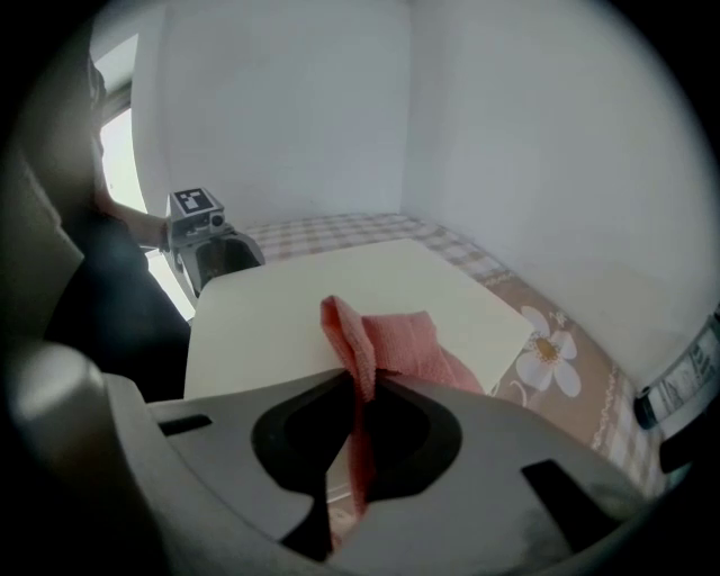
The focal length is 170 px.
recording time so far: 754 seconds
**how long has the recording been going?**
it's been going for 754 seconds.

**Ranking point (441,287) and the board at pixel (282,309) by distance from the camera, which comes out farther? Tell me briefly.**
Point (441,287) sits farther back.

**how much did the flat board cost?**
i can't tell what the board cost from a photo.

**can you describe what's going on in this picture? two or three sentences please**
a gripper in the foreground is pinching a pink cloth above a flat cream board. the board rests on a checked and floral covering next to plain pale walls. on the left, a person is holding another gripper-like device with a black and white marker on it.

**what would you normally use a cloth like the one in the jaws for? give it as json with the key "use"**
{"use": "wiping or drying things"}

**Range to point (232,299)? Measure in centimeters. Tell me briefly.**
Roughly 16.3 centimeters from the viewpoint.

